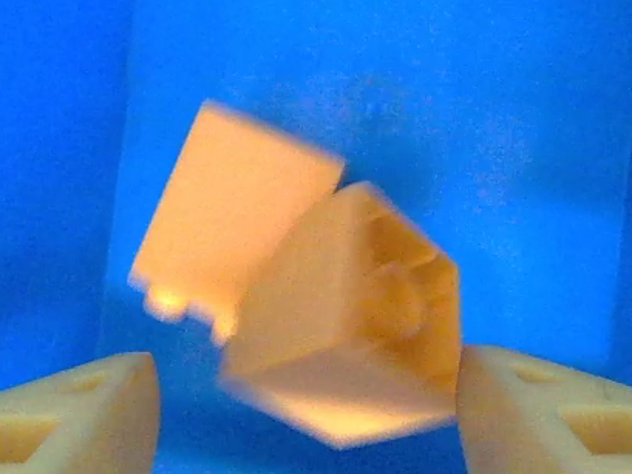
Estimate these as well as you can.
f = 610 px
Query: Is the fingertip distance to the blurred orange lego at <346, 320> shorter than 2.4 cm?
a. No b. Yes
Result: b
